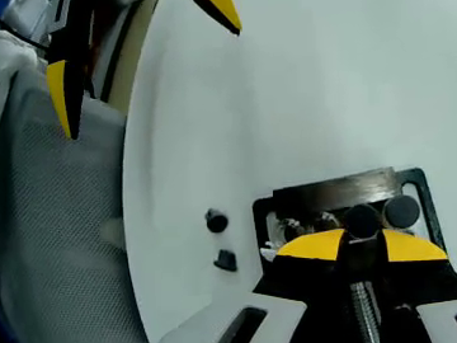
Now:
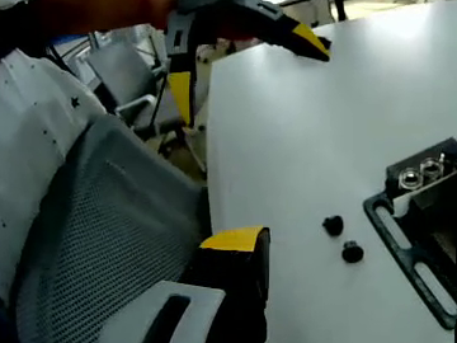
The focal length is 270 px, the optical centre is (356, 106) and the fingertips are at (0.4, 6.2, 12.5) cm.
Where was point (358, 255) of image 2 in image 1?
[231, 264]
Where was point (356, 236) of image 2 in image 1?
[236, 241]
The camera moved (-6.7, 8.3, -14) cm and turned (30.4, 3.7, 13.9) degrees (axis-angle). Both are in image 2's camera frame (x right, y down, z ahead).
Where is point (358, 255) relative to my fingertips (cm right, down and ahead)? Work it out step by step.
Same point in image 1: (231, 264)
Lens distortion: too large to triangulate
Estimated depth ≈ 20.6 cm
Right of the camera ≈ 0.1 cm
Down from the camera ≈ 12.7 cm
From the fingertips = (right, down, depth) - fingertips = (0.1, 12.7, 20.6) - (0.4, 6.2, 12.5) = (-0.3, 6.5, 8.1) cm
Is that point where the fingertips would close? no
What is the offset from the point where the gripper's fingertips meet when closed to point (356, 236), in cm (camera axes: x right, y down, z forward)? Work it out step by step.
Same point in image 1: (236, 241)
Lens distortion: too large to triangulate
Estimated depth ≈ 23.1 cm
Right of the camera ≈ -0.1 cm
Down from the camera ≈ 12.1 cm
From the fingertips = (right, down, depth) - fingertips = (-0.1, 12.1, 23.1) - (0.4, 6.2, 12.5) = (-0.5, 5.9, 10.6) cm
Is that point where the fingertips would close? no
